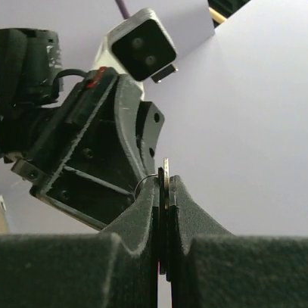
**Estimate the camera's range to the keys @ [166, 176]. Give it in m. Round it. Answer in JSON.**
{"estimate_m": 0.14}

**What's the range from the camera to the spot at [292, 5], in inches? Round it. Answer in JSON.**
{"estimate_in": 38}

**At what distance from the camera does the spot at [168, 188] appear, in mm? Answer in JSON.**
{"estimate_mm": 122}

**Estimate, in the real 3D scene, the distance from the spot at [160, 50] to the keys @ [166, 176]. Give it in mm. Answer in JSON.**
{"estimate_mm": 124}

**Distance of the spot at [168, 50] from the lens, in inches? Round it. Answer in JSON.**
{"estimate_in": 9}

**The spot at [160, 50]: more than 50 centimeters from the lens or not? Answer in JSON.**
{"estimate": false}

